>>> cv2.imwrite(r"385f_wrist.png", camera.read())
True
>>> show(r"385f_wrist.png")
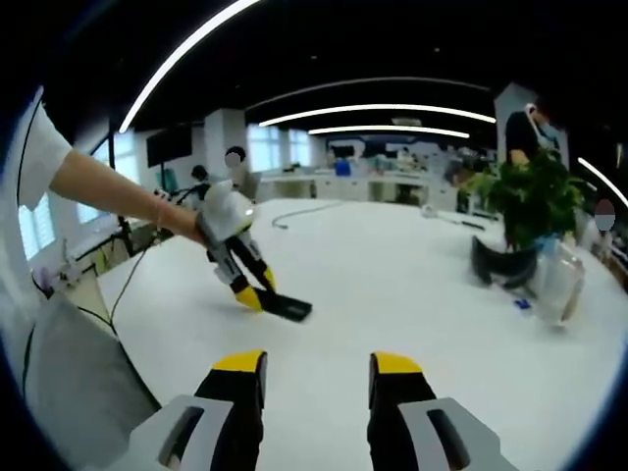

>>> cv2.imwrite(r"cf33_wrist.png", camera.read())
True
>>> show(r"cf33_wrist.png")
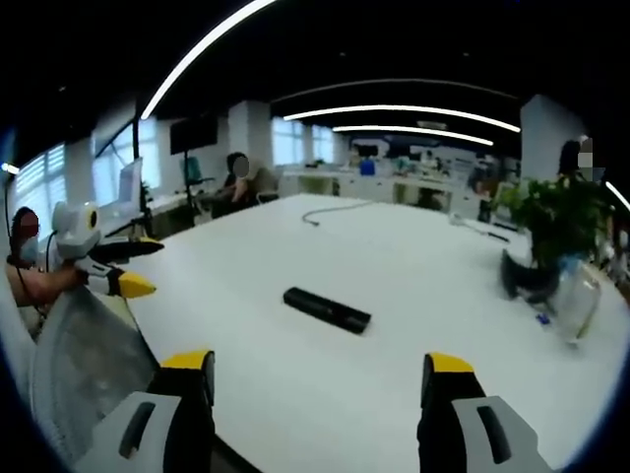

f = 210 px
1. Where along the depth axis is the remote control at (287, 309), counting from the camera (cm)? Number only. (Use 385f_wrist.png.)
32.4
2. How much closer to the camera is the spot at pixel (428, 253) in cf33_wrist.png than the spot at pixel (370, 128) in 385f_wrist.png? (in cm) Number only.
383.7
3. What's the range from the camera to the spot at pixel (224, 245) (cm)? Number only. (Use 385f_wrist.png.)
30.1
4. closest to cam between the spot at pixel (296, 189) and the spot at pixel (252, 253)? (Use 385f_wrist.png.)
spot at pixel (252, 253)
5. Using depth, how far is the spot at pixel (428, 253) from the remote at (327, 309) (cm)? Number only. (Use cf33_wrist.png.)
36.2
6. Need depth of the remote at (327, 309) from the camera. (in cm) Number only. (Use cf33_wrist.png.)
31.3
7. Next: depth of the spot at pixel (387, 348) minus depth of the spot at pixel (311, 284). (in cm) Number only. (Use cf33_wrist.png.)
-14.9
